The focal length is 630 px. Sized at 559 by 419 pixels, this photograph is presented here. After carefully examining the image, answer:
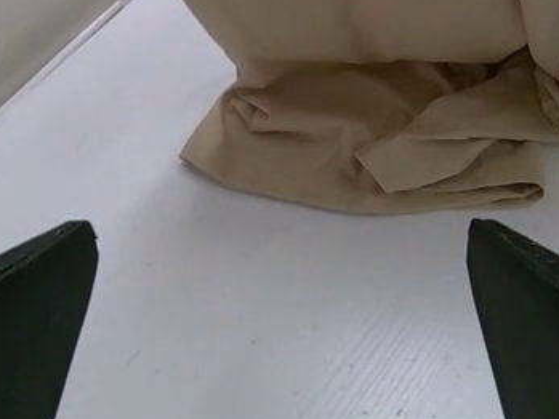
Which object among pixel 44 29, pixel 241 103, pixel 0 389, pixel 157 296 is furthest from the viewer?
pixel 44 29

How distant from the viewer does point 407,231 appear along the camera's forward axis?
43.3 centimetres

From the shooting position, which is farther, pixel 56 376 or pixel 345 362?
pixel 345 362

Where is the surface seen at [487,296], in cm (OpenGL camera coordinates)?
(4.5, -1.9, -13.5)

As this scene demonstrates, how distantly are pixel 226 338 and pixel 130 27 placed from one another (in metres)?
0.33

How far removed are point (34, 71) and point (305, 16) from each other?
0.31m

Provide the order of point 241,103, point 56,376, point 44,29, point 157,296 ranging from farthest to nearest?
point 44,29 > point 241,103 > point 157,296 > point 56,376

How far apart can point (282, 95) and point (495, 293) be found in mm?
380

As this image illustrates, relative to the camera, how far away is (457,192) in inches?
16.95

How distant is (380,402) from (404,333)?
1.77 inches

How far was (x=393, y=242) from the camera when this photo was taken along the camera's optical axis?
0.43 m

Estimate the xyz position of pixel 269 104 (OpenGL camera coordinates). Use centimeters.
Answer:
(-0.7, 8.2, -48.8)

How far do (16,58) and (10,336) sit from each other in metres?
0.55

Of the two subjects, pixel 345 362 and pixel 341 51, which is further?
pixel 341 51

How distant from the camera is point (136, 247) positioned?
47.4 cm

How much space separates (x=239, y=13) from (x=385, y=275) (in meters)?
0.20

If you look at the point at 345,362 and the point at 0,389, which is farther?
the point at 345,362

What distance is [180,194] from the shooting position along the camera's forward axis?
489 mm

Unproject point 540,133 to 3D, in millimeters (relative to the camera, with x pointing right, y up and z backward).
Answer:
(183, 53, -429)

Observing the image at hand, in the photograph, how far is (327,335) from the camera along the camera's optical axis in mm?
410

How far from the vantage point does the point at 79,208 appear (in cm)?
50.3

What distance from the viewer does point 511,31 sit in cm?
40.6

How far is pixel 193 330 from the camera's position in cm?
43.2
